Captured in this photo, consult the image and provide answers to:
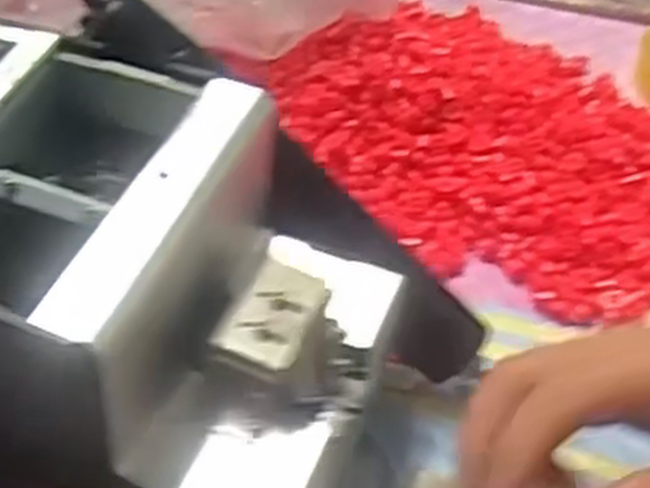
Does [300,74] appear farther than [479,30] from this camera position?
No

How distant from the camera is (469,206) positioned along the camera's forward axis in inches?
19.91

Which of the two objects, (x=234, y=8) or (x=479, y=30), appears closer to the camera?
(x=234, y=8)

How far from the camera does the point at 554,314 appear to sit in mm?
470

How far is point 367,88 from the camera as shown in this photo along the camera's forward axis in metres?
0.534

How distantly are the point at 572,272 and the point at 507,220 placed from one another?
0.129 feet

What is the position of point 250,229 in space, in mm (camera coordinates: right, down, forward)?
(-29, -5, 373)

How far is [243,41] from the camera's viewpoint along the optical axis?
1.779ft

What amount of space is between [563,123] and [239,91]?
0.816 ft

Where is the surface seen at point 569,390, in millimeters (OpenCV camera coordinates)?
(73, 46, 325)

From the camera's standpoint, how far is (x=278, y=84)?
1.771ft

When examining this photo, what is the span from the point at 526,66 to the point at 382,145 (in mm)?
109

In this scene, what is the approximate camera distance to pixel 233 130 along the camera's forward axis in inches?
12.71

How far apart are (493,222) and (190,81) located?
0.205 m

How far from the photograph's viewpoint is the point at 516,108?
54.4 cm

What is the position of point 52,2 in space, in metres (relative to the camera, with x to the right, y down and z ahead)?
(-0.123, -0.110, 0.432)

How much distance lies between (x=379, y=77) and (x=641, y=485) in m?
0.281

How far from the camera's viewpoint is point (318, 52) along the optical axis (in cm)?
55.9

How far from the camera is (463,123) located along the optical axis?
53.9 centimetres

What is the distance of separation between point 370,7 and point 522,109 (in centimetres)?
10.0
